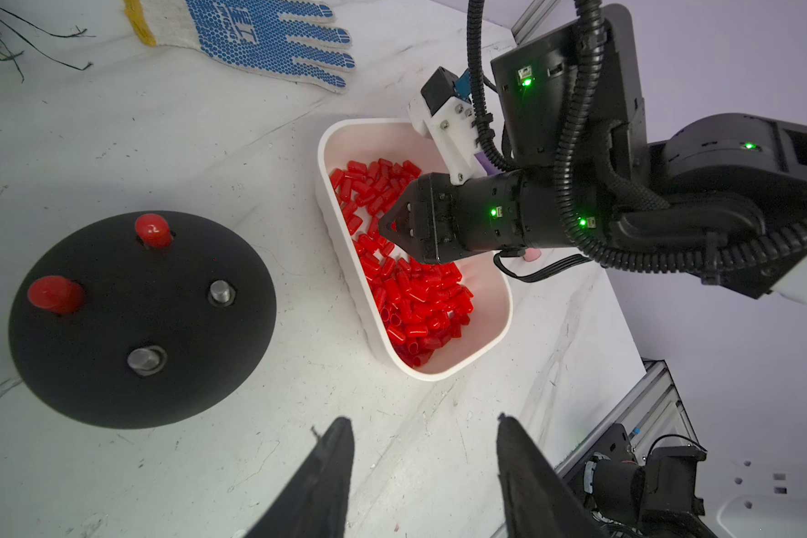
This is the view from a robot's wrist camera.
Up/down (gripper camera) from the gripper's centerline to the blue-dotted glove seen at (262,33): up
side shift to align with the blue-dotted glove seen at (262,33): 18.8 cm left
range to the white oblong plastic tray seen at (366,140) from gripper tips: 29.9 cm
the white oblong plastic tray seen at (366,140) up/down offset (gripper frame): 4.7 cm up
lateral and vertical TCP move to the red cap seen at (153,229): 13.1 cm left and 3.5 cm up
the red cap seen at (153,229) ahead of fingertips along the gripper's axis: 7.3 cm
